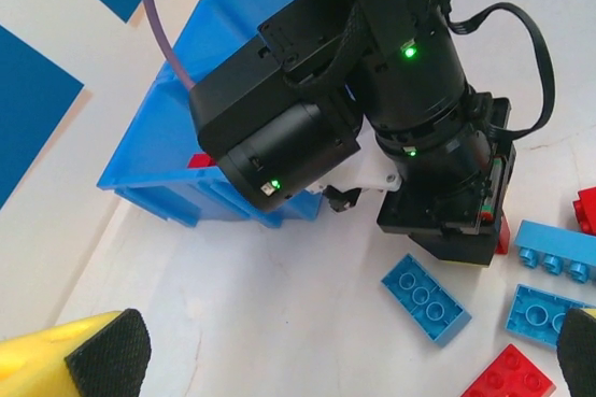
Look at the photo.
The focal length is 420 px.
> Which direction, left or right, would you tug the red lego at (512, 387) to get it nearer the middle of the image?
Left.
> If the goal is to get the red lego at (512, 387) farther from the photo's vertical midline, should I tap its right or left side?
Left.
